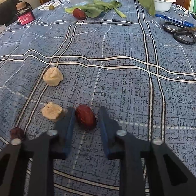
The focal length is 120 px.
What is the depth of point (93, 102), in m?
0.134
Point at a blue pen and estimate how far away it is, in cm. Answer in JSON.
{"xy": [174, 20], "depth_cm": 23.3}
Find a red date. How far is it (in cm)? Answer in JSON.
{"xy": [85, 116], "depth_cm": 11.2}
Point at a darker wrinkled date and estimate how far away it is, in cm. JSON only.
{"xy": [18, 133], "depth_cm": 10.7}
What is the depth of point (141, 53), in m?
0.160
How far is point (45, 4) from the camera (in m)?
0.454
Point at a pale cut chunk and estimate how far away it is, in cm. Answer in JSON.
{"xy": [51, 110], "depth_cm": 12.1}
